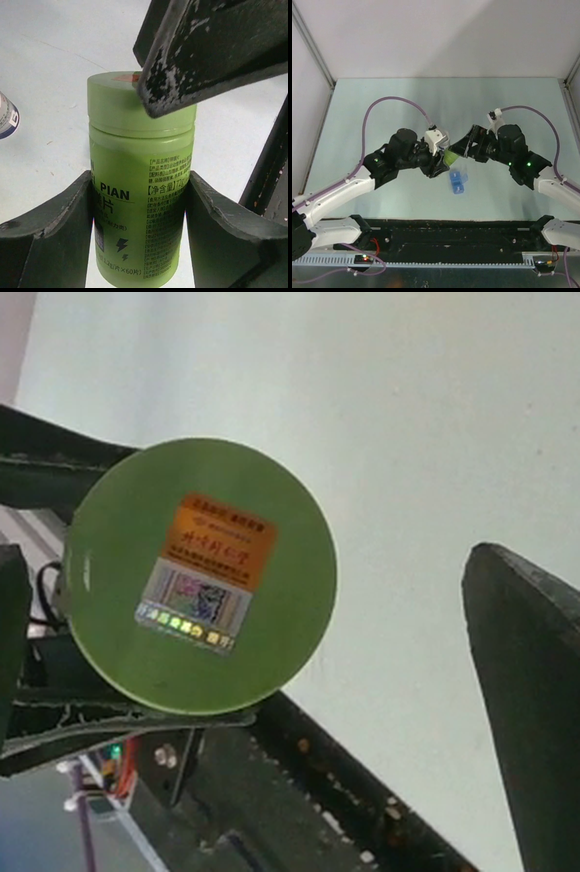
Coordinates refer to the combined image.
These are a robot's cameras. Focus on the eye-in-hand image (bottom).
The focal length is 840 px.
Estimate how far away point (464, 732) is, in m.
0.36
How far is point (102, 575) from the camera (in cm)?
14.5
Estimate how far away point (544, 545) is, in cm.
33.2
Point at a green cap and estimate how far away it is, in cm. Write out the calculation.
Pixel: (201, 576)
Endpoints: (200, 439), (200, 713)
Apparent span = 713 − 439 = 274 px
True span ≈ 4.8 cm
Distance from the camera = focal length × true span ÷ apparent span = 840 × 4.8 ÷ 274 = 14.7 cm
